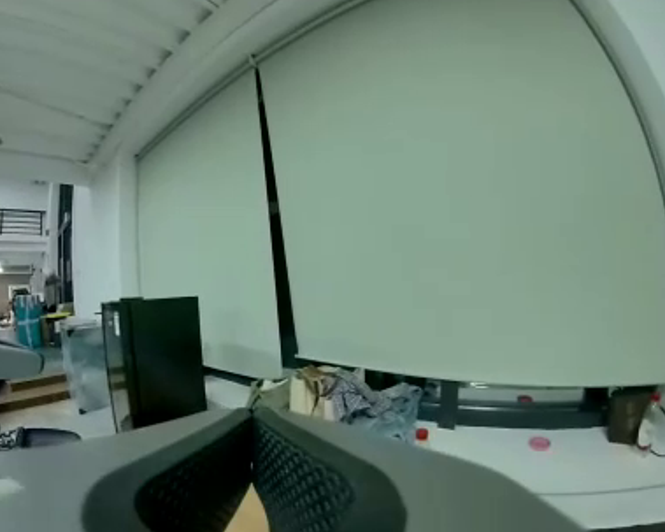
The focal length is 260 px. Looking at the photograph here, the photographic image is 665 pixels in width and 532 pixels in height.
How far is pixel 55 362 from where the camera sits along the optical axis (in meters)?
1.889

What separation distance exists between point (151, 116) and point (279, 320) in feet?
6.116

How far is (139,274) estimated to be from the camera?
6.701 ft

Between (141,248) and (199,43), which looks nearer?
(199,43)

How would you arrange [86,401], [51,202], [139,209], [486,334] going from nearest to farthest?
[486,334]
[86,401]
[139,209]
[51,202]

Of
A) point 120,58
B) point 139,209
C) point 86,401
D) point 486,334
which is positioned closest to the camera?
point 486,334

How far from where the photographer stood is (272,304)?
53.66 inches

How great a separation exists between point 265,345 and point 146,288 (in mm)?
1473

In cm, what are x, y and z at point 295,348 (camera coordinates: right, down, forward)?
(-18.6, 44.5, 136.6)

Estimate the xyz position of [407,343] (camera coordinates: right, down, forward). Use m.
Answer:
(0.321, 0.316, 1.092)

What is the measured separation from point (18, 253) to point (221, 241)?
774.3 cm

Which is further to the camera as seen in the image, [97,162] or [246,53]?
[97,162]

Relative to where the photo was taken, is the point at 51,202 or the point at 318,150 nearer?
the point at 318,150

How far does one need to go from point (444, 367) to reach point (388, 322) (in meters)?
0.293

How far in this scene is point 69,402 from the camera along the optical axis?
57.07 inches

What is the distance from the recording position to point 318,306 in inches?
50.33

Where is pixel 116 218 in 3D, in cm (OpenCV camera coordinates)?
(-198.2, -47.8, 188.8)

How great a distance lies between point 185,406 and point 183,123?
1997mm

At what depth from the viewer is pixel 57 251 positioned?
167.74 inches

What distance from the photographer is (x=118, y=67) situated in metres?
1.222

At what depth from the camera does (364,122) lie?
44.15 inches

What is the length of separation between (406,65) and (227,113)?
1.106 metres

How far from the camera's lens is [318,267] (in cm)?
127.3
